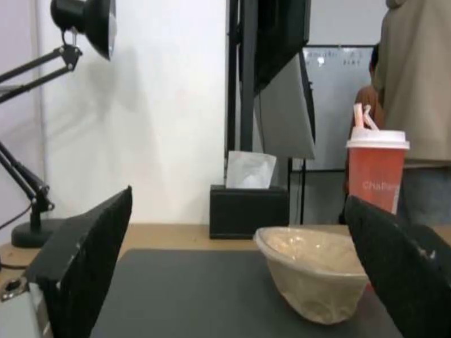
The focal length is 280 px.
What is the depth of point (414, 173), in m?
1.037
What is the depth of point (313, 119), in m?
1.876
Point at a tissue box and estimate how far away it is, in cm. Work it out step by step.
Position in the image: (238, 210)
Endpoints: (210, 211), (289, 213)
Span in pixels = sqrt((289 - 210)**2 + (213 - 211)**2) = 79 px
Real span ~ 19.4 cm
Distance from the camera = focal length * real span / span in pixels = 280 * 19.4 / 79 = 68.8 cm
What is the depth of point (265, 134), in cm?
195.7
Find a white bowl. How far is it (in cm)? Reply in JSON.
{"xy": [310, 285], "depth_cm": 31.1}
